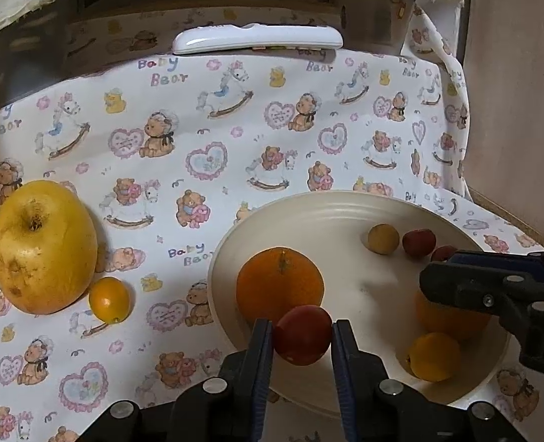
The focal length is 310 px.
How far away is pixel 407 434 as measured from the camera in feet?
0.175

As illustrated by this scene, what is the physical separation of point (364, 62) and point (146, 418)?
1.058 feet

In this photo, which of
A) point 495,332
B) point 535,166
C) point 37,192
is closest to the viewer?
point 495,332

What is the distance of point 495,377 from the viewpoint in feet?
0.439

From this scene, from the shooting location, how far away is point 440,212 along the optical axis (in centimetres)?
34.5

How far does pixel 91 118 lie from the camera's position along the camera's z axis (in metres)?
0.191

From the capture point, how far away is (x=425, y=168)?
37.3 cm

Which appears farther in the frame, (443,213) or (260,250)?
(443,213)

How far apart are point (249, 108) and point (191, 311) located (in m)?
0.168

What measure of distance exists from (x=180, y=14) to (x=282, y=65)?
0.525 ft

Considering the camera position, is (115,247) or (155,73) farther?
(115,247)

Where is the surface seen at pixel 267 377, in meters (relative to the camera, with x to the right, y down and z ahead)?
(-0.002, 0.051, 0.092)

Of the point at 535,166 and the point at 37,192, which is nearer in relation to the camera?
the point at 37,192

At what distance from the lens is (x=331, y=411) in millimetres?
112

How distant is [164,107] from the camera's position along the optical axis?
0.707 feet

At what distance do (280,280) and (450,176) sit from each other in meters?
0.341

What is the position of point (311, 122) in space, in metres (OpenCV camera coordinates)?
(0.036, -0.095, 0.283)

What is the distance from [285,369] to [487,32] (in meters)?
0.427

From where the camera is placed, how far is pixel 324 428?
12.5 cm

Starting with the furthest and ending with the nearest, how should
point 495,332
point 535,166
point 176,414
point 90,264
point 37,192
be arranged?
point 535,166 → point 90,264 → point 37,192 → point 495,332 → point 176,414

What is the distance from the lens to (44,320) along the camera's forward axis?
0.175 metres

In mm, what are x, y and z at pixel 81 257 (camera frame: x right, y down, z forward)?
(-127, 21, 175)

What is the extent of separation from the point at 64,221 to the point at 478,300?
0.225m
